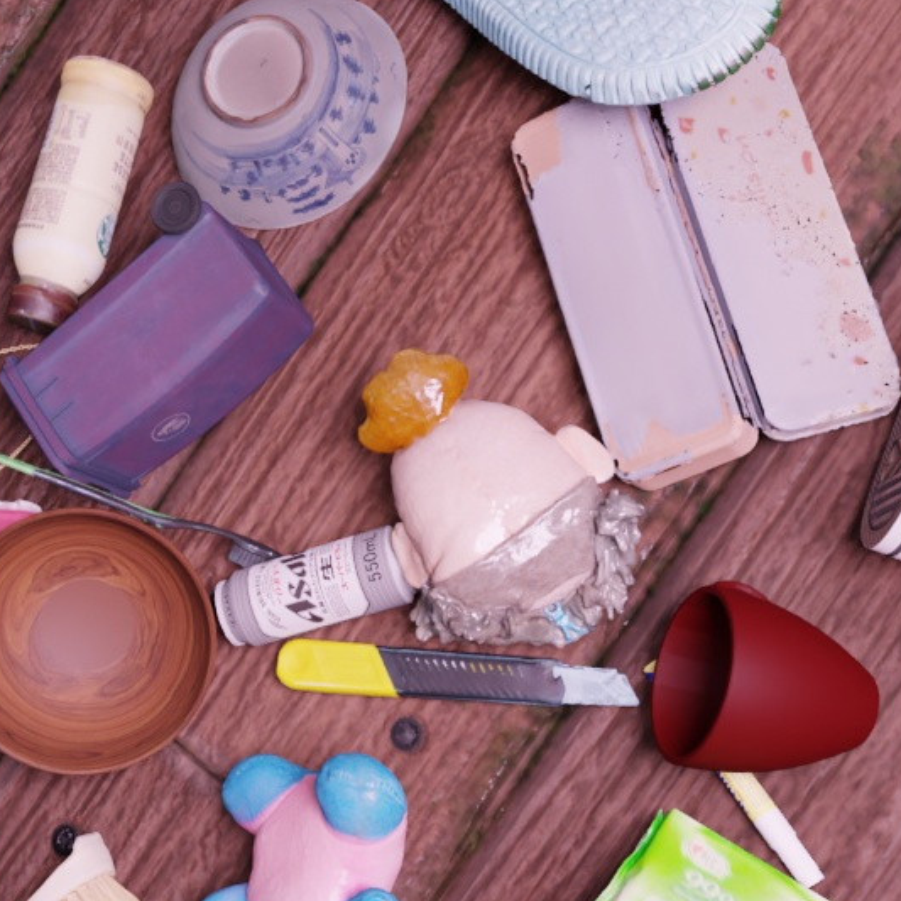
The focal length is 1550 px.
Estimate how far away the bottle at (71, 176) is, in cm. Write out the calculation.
Endpoints: (113, 60), (36, 330)
Actual size ≈ 17.0 cm
Size in the image = √((113 − 36)² + (330 − 60)²) = 281 px
Distance from the camera = focal length × actual size / size in the image = 1550 × 17.0 / 281 = 93.8 cm
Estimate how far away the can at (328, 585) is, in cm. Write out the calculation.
Endpoints: (214, 612), (416, 556)
Actual size ≈ 11.4 cm
Size in the image = √((416 − 214)² + (612 − 556)²) = 210 px
Distance from the camera = focal length × actual size / size in the image = 1550 × 11.4 / 210 = 84.1 cm
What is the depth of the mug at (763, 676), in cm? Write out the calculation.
Endpoints: (648, 690), (880, 692)
Actual size ≈ 11.2 cm
Size in the image = √((880 − 648)² + (692 − 690)²) = 232 px
Distance from the camera = focal length × actual size / size in the image = 1550 × 11.2 / 232 = 74.8 cm
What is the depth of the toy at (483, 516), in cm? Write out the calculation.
Endpoints: (447, 355), (447, 641)
Actual size ≈ 14.7 cm
Size in the image = 641 − 355 = 286 px
Distance from the camera = focal length × actual size / size in the image = 1550 × 14.7 / 286 = 79.7 cm
